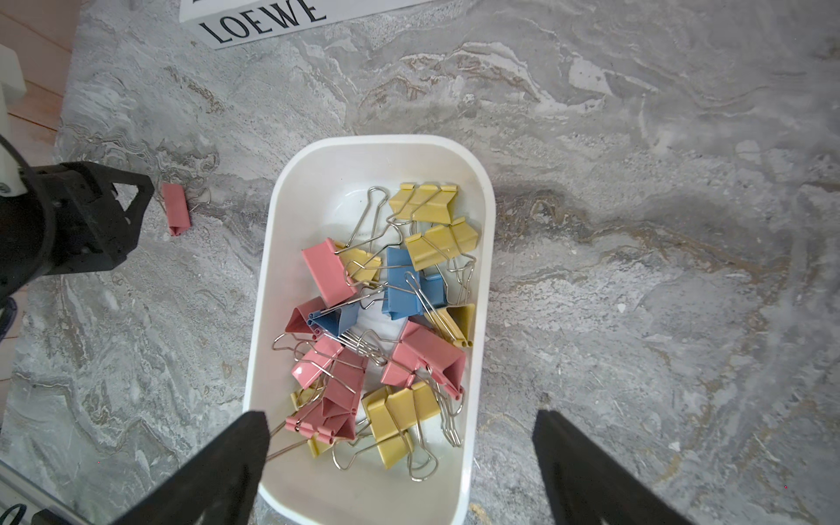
From the camera's view, which way should the yellow clip at column 424, row 203 be slid if it is meant to get closer to the pink clip at column 179, row 223 sideways: left or right?
left
If you nudge a selection box from the yellow clip at column 424, row 203 to the pink clip at column 179, row 223 on this image using arrow keys, do you press right or left?
left
If the storage box at column 229, row 22 swapped spots with whatever lies at the centre of the frame, would the centre item head left or right?
left
